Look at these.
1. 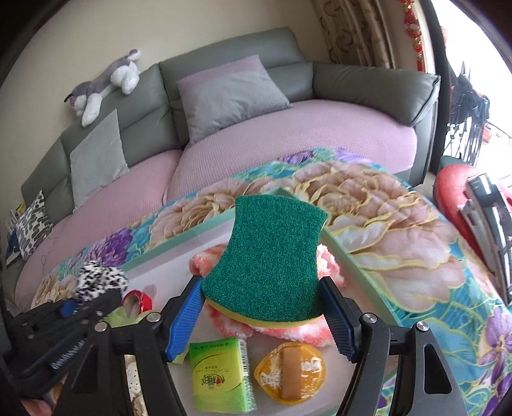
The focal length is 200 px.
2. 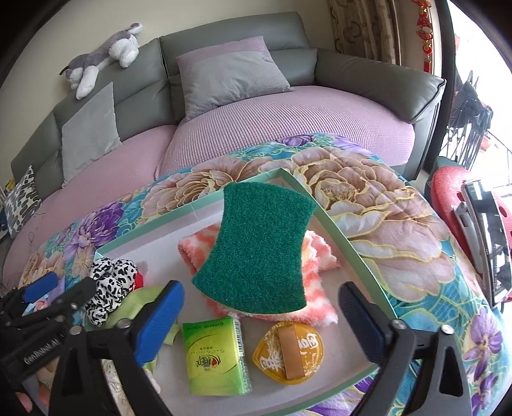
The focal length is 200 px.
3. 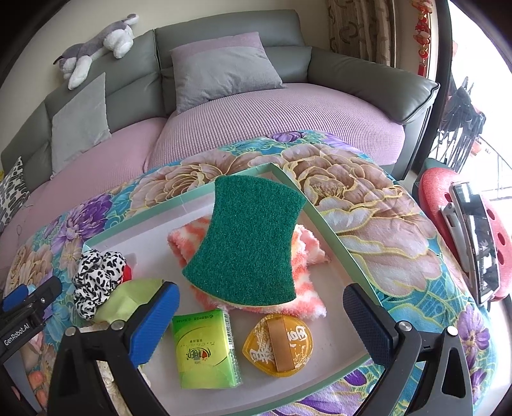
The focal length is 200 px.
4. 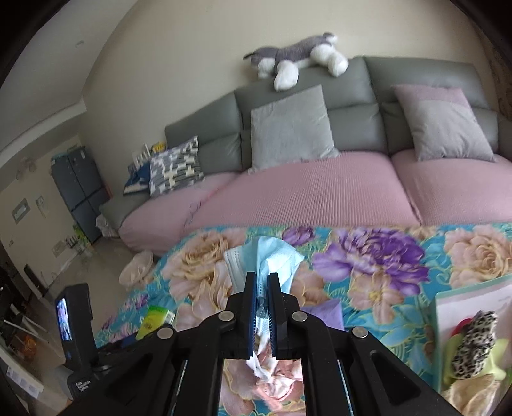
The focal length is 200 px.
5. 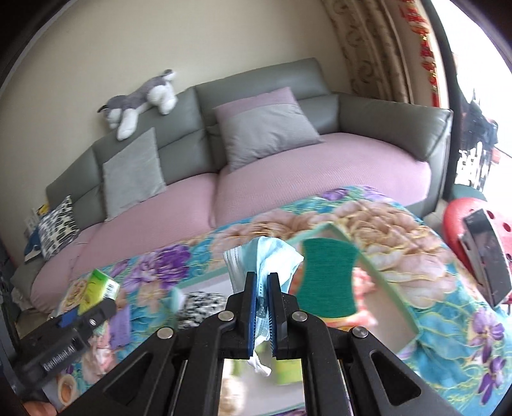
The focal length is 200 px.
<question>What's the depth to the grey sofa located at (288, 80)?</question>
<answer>About 34.7 inches.</answer>
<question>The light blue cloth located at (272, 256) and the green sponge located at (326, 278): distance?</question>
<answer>About 3.8 inches.</answer>
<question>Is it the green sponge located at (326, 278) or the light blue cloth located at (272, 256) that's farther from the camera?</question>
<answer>The green sponge.</answer>
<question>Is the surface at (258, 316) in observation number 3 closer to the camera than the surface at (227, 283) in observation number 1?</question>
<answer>No.</answer>
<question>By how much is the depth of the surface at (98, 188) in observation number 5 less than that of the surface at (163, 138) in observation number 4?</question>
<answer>27.8 inches.</answer>
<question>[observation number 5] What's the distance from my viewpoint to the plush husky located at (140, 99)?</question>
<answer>About 32.8 inches.</answer>
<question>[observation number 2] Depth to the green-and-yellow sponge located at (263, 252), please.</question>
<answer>About 5.1 inches.</answer>
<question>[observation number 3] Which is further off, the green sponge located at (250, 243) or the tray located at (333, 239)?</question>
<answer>The tray.</answer>
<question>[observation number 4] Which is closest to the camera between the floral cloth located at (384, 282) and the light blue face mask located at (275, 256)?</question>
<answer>The light blue face mask.</answer>
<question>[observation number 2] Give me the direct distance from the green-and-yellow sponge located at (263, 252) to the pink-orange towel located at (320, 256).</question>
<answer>About 1.9 inches.</answer>
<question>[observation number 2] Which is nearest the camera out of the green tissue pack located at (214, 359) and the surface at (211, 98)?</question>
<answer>The green tissue pack located at (214, 359).</answer>
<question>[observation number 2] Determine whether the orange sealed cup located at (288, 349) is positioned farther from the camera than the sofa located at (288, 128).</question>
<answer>No.</answer>
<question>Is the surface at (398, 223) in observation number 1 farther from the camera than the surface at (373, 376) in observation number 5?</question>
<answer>Yes.</answer>
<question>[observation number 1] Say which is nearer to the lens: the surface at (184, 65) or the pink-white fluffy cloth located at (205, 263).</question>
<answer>The pink-white fluffy cloth located at (205, 263).</answer>
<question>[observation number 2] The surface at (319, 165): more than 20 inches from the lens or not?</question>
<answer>No.</answer>
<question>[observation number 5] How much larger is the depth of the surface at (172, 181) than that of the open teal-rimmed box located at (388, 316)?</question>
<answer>About 28.8 inches.</answer>
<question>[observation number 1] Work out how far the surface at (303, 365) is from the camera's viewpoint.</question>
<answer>About 4.4 inches.</answer>
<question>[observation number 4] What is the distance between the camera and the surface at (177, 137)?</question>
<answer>About 53.1 inches.</answer>
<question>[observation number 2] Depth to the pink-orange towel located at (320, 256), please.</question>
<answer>About 5.8 inches.</answer>
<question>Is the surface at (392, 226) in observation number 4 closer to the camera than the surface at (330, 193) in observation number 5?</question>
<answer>Yes.</answer>
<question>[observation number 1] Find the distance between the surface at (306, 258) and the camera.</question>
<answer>About 4.7 inches.</answer>
